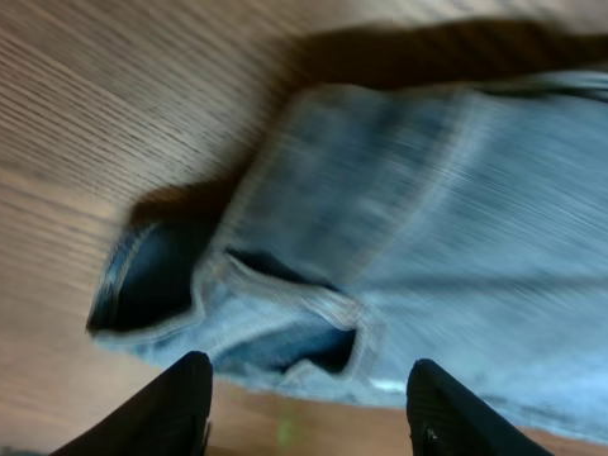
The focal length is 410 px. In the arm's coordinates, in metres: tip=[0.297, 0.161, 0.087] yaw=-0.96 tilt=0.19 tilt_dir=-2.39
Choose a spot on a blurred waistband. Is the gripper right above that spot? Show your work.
Blurred waistband: at (285, 304)
Spot straight below the gripper: (306, 249)
Error right in the image ≈ -0.007 m
Error up in the image ≈ -0.023 m
Image right, in the arm's axes = (cos(yaw), sin(yaw)) = (cos(-0.96), sin(-0.96)) = (0.574, -0.819)
Image up, in the arm's axes = (-sin(yaw), cos(yaw)) = (0.819, 0.574)
Move = error right × image right + error up × image up = -0.007 × (0.574, -0.819) + (-0.023) × (0.819, 0.574) = (-0.023, -0.007) m
New position = tip + move = (0.297, 0.161) + (-0.023, -0.007) = (0.274, 0.154) m
Length of the move = √((-0.023)² + (-0.007)²) = 0.024 m
Lined up (within 0.02 m)? 0.024 ≥ 0.02, so no
